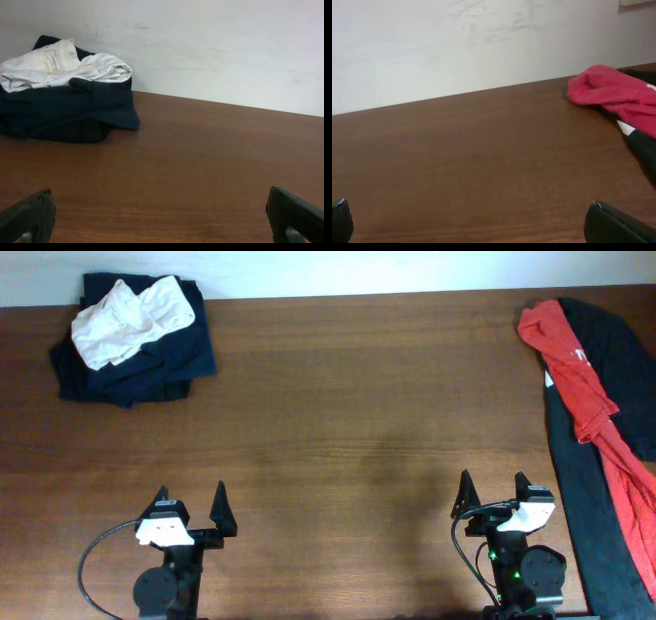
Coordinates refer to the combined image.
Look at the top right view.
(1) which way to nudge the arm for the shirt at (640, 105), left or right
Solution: Right.
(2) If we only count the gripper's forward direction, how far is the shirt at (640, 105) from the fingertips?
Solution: Approx. 0.285 meters.
